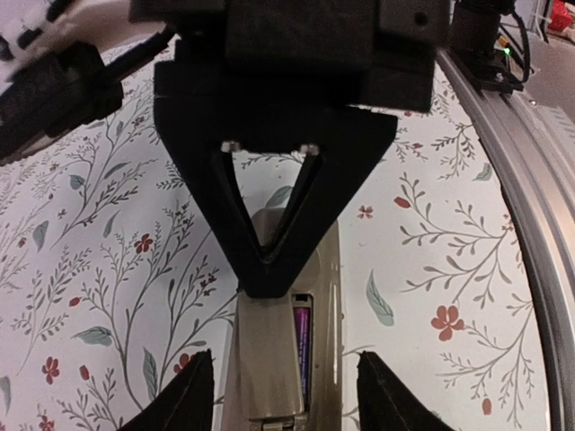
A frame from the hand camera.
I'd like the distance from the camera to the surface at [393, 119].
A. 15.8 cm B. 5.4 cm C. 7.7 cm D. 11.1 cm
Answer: C
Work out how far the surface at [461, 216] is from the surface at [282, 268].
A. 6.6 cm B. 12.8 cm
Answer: B
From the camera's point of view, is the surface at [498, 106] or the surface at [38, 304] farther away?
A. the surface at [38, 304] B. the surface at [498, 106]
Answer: B
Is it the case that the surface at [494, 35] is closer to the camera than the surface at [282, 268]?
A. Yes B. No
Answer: B
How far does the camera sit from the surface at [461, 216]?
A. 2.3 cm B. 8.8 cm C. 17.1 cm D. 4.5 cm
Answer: C
